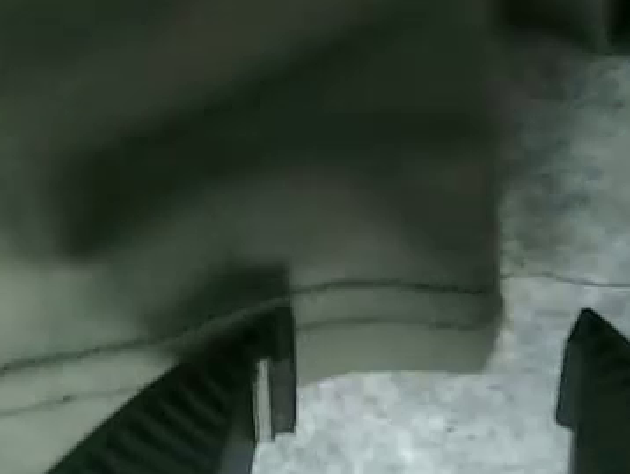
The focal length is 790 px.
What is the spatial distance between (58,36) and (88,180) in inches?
0.86

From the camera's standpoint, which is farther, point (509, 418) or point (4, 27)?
point (509, 418)

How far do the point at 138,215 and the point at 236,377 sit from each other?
3.0 centimetres

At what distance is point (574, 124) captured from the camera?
0.126m

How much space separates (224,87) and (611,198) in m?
0.066

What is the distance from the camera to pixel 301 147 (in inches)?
4.72

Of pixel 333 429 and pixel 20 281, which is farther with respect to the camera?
pixel 333 429

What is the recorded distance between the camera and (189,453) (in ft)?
0.326

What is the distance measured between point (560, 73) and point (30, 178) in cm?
8.3

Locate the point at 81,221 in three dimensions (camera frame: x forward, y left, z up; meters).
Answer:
(0.124, 0.036, 0.003)

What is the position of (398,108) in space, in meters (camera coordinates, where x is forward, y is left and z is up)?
(0.117, -0.012, 0.019)

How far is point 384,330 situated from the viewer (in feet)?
0.431

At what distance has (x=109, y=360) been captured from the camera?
136 millimetres

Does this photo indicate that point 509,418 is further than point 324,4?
Yes

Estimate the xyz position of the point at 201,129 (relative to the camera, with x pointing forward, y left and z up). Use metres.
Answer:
(0.118, 0.017, 0.016)

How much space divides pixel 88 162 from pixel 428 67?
0.053m

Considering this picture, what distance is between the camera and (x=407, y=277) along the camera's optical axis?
0.425ft

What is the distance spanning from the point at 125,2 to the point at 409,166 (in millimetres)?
47

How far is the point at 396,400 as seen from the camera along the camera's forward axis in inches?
5.85

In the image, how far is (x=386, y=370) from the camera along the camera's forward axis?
0.453 ft

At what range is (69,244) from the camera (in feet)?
0.413
